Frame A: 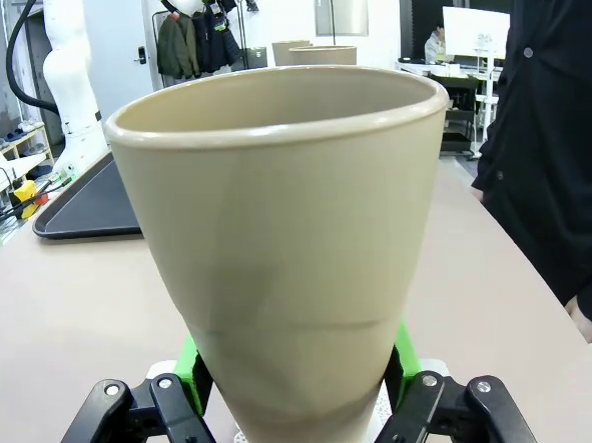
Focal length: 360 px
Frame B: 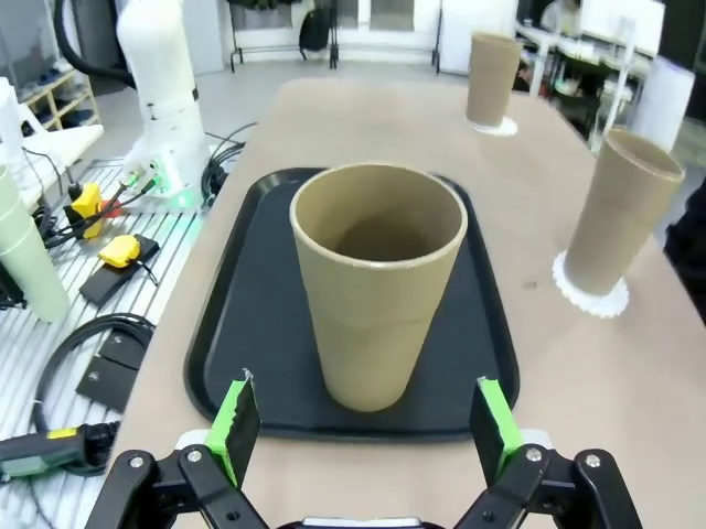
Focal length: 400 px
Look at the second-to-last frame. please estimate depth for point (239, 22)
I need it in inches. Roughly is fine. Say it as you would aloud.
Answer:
one hundred forty-one inches
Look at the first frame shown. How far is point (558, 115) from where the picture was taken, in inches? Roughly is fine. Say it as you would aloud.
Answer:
fifteen inches
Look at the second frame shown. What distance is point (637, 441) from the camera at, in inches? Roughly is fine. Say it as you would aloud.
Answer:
ten inches
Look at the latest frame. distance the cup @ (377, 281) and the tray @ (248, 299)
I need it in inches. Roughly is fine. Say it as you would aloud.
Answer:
nine inches
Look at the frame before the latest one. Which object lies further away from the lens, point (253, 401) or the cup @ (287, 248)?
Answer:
point (253, 401)
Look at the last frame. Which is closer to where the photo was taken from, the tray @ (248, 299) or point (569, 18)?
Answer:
the tray @ (248, 299)
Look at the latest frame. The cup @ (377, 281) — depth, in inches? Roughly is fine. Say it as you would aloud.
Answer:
seven inches
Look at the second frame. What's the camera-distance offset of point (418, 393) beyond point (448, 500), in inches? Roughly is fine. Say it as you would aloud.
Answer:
two inches
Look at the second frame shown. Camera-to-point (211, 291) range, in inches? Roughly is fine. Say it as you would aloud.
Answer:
fourteen inches
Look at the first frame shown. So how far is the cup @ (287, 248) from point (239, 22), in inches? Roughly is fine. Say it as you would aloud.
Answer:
one hundred sixty-five inches
